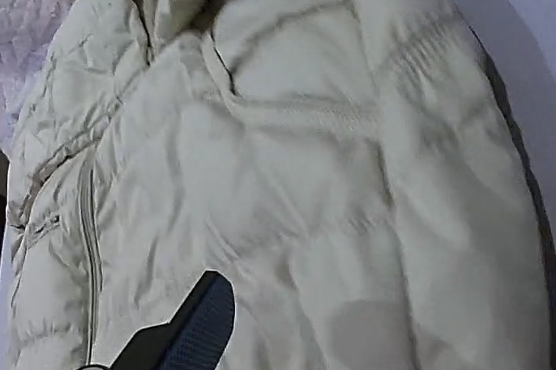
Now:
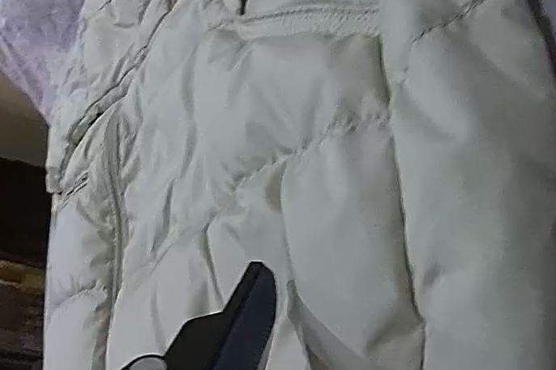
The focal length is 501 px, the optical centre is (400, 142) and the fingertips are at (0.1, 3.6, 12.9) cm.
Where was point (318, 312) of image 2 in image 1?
out of view
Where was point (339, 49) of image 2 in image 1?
[346, 154]
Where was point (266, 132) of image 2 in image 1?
[271, 215]
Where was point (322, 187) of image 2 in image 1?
[336, 274]
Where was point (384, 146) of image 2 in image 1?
[391, 245]
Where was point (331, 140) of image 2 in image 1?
[341, 234]
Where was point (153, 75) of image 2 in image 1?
[132, 130]
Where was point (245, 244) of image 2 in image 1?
[254, 312]
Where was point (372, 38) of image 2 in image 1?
[372, 144]
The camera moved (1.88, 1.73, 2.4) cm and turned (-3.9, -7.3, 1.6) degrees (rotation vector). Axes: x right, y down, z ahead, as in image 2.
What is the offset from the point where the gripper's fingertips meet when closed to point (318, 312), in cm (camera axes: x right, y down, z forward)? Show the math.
Same point in image 1: out of view, so can't triangulate
Depth by eye ≈ 10.8 cm
Right of the camera ≈ -1.9 cm
Down from the camera ≈ 3.9 cm
From the fingertips = (right, down, depth) - fingertips = (-1.9, 3.9, 10.8) - (0.1, 3.6, 12.9) = (-2.0, 0.3, -2.1) cm
Is that point where the fingertips would close? yes
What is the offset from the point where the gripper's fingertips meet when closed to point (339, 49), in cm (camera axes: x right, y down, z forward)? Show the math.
Same point in image 1: (346, 154)
Lens distortion: small
Corrected for the turn = (346, 154) rotated by (3.9, 7.3, -1.6) degrees = (410, 120)
Shift in x = 410 - 339 = 71 px
Pixels from centre = 410 - 400 = 10 px
Depth = (focal length · move right - pixels from centre · move ahead) / shift = (501 · 1.88 - 10 · 2.4) / 71 = (941.88 - 24) / 71 = 917.88 / 71 = 12.9 cm
Right of the camera = (x - centre x) · depth / focal length = (339 - 400) · 12.9 / 501 = -1.6 cm
Down from the camera = (y - centre y) · depth / focal length = (49 - 142) · 12.9 / 501 = -2.4 cm
From the fingertips = (right, down, depth) - fingertips = (-1.6, -2.4, 12.9) - (0.1, 3.6, 12.9) = (-1.7, -6.0, 0.0) cm
Is that point where the fingertips would close? no
